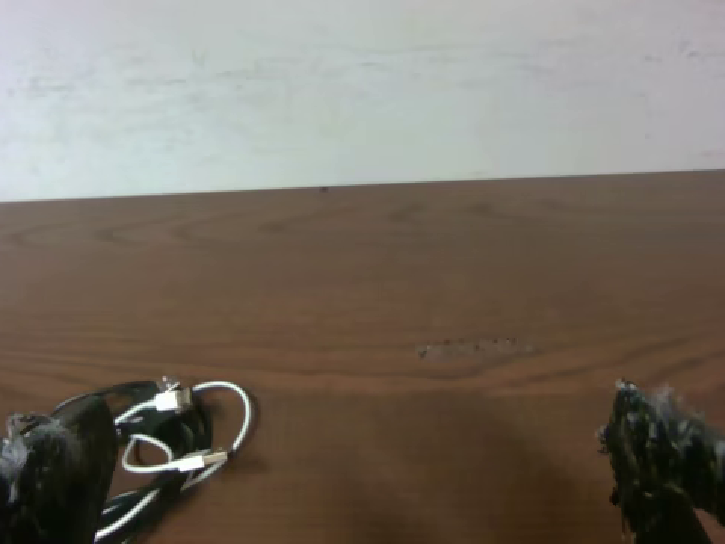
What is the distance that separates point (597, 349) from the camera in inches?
13.34

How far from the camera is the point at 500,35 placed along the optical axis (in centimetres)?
49.9

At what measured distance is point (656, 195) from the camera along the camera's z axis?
1.710ft

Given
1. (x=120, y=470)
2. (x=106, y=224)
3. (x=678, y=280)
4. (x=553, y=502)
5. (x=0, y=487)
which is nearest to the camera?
(x=0, y=487)

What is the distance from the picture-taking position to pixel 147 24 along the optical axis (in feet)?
1.691

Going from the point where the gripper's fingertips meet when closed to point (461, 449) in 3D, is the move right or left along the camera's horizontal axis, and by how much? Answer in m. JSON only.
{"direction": "right", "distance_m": 0.059}

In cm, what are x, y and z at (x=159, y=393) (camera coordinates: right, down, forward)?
(-12.5, 7.5, 29.8)

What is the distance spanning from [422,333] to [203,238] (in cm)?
27.0

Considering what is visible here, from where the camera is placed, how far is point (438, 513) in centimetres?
24.9

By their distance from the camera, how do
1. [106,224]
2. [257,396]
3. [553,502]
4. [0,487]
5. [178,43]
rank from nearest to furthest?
1. [0,487]
2. [553,502]
3. [257,396]
4. [178,43]
5. [106,224]

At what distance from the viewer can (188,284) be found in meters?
0.438

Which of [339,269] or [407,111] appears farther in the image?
[407,111]

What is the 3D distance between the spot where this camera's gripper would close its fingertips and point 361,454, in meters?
0.198

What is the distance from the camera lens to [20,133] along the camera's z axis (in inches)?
23.35

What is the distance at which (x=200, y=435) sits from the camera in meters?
0.287

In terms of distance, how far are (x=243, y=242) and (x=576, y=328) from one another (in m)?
0.316

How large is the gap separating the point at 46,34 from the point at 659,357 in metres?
0.665

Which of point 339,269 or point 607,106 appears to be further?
point 607,106

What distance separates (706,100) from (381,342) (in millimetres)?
451

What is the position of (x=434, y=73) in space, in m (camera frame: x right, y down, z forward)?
(0.076, -0.212, 0.523)

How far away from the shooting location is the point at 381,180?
592 mm

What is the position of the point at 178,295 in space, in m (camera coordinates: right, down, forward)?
(-0.161, 0.020, 0.425)

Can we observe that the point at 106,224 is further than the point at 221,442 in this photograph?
Yes

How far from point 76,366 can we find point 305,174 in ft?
1.100

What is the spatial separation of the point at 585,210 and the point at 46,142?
636 mm

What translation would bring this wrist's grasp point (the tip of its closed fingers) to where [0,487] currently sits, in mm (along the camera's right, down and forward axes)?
(-46, -6, -31)

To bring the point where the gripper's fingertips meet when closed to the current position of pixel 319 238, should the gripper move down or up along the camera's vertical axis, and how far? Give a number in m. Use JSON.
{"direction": "up", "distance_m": 0.069}
